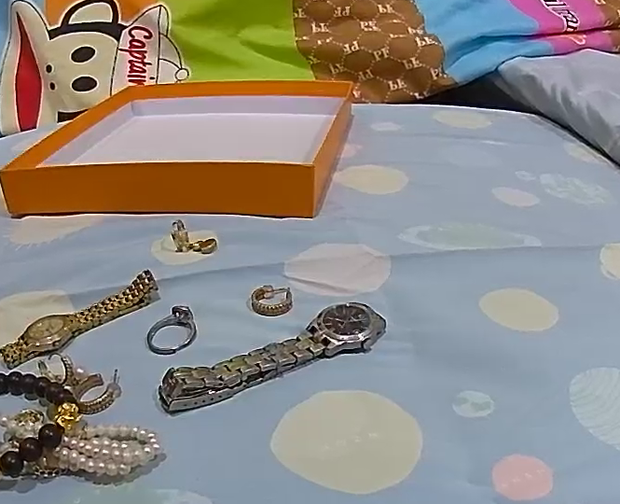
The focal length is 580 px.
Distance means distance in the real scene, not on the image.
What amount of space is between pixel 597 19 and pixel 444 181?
0.483 m

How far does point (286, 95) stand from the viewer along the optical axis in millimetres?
489

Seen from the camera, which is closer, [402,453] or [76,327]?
[402,453]

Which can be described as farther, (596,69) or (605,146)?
(596,69)

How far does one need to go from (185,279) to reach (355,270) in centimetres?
7.9

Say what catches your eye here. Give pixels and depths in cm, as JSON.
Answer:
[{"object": "blue planet-print sheet", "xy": [500, 340], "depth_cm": 22.1}]

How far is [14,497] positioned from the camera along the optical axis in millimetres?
159

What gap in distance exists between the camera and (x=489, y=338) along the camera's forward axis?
0.222 metres

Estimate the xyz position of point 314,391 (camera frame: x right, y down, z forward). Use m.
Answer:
(0.002, 0.049, 0.199)

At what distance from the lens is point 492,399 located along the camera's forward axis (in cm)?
19.1

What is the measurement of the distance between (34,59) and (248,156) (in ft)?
1.123

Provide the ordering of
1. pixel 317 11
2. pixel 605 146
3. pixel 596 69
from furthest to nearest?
1. pixel 317 11
2. pixel 596 69
3. pixel 605 146

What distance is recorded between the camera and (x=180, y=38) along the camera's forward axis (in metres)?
0.602

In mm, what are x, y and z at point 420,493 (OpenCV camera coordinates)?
(33, 71, 158)

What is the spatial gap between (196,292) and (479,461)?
0.144 meters

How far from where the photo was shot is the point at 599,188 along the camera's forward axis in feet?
1.186

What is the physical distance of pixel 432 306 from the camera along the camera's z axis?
0.243 meters

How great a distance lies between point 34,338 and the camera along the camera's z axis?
0.226 meters
